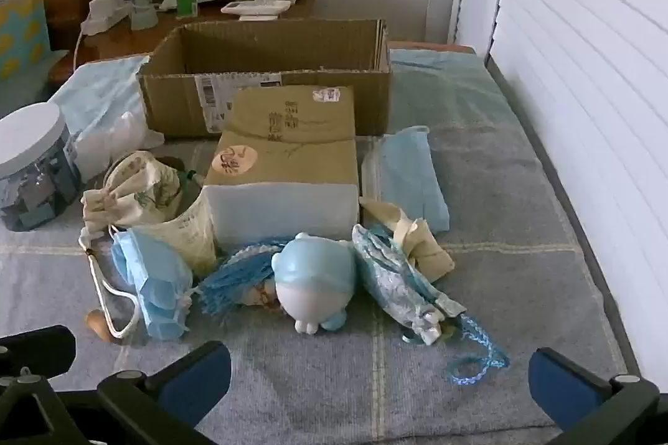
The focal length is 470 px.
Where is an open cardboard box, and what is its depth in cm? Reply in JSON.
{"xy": [267, 76], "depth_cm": 35.8}
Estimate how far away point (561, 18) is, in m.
0.38
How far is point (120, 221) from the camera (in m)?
0.30
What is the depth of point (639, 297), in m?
0.27
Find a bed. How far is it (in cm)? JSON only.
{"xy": [334, 393], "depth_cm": 23.8}
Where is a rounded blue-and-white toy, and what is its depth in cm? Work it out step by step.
Pixel: (307, 287)
Edge pixels: (309, 235), (322, 328)
Span in the image = √((322 − 309)² + (328 − 235)²) = 94 px
Actual span ≈ 5.3 cm
Depth = focal length × actual span / span in the image = 470 × 5.3 / 94 = 26.5 cm
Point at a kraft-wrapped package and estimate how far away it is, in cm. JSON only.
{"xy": [286, 169], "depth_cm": 27.5}
